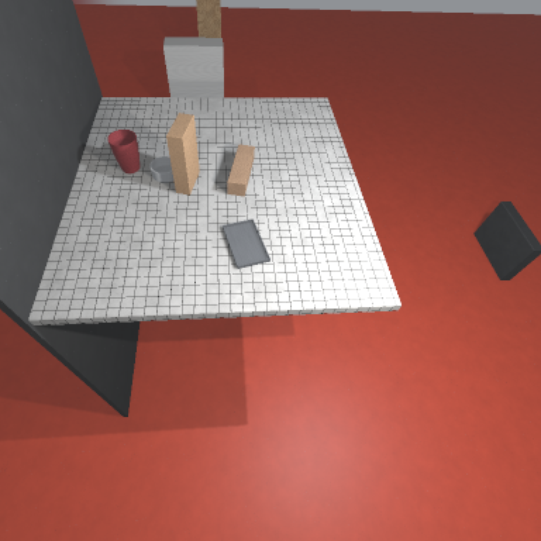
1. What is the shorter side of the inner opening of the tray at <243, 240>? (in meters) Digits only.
0.084
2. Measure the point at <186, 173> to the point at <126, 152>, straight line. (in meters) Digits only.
0.200
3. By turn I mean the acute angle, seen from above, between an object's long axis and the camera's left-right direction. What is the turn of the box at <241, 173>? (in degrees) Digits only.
83
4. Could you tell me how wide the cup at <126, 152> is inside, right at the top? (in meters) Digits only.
0.077
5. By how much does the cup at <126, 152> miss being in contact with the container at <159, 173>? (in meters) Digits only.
0.039
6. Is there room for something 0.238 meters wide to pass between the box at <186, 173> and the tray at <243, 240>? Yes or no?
No
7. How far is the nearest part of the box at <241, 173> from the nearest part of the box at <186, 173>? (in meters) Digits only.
0.107
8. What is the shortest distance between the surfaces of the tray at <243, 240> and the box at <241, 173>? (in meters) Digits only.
0.104
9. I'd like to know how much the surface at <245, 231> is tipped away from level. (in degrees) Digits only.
1
